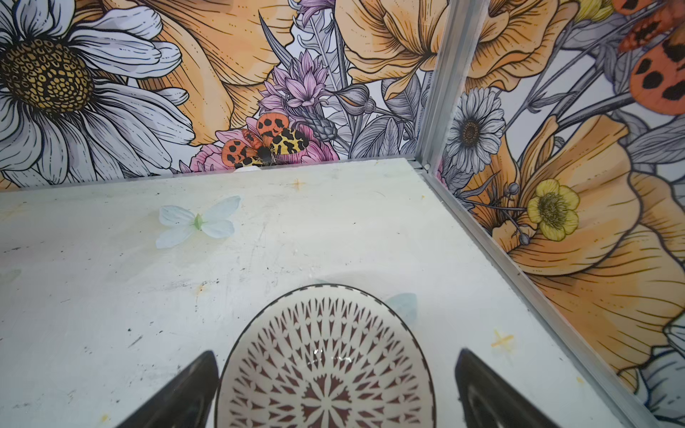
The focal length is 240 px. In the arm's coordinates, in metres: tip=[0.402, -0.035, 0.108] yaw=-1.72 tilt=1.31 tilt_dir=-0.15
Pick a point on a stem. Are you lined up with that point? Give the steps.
Stem: pixel (622, 100)
Where the gripper would land if lowered vertically: (332, 422)
Error right in the image ≈ 0.253 m
Error up in the image ≈ 0.187 m
Image right, in the arm's axes = (cos(yaw), sin(yaw)) = (cos(-1.72), sin(-1.72)) = (-0.149, -0.989)
Image up, in the arm's axes = (-sin(yaw), cos(yaw)) = (0.989, -0.149)
Move = error right · image right + error up · image up = 0.253 · (-0.149, -0.989) + 0.187 · (0.989, -0.149) = (0.147, -0.278) m
Goal = tip + move = (0.402, -0.035) + (0.147, -0.278) = (0.549, -0.313) m
Distance to move = √(0.147² + (-0.278)²) = 0.314 m
Lined up (within 0.02 m)? 0.314 ≥ 0.02, so no
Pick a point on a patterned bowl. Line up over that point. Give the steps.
Patterned bowl: pixel (326, 364)
Where the gripper would land if lowered vertically: (332, 422)
Error right in the image ≈ -0.004 m
Error up in the image ≈ 0.032 m
Image right, in the arm's axes = (cos(yaw), sin(yaw)) = (cos(-1.72), sin(-1.72)) = (-0.149, -0.989)
Image up, in the arm's axes = (-sin(yaw), cos(yaw)) = (0.989, -0.149)
Move = error right · image right + error up · image up = -0.004 · (-0.149, -0.989) + 0.032 · (0.989, -0.149) = (0.032, -0.001) m
Goal = tip + move = (0.402, -0.035) + (0.032, -0.001) = (0.434, -0.036) m
Distance to move = √(0.032² + (-0.001)²) = 0.032 m
Lined up before moving (within 0.02 m)? 0.032 ≥ 0.02, so no
